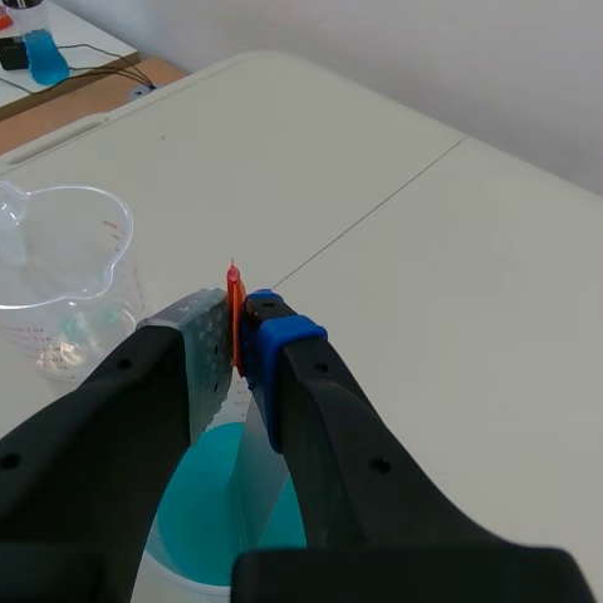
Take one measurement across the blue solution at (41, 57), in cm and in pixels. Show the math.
Real size ≈ 6.0 cm
Edge pixels: (29, 64), (58, 49)
Size in pixels = √((58 - 29)² + (64 - 49)²) = 33 px
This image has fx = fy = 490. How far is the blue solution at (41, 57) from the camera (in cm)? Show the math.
Depth = focal length × real size / size in pixels = 490 × 6.0 / 33 = 89.1 cm
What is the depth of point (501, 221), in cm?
38.6
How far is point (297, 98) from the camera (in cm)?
49.4
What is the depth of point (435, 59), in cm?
58.2
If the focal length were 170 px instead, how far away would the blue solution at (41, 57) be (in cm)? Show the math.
Depth = focal length × real size / size in pixels = 170 × 6.0 / 33 = 30.9 cm
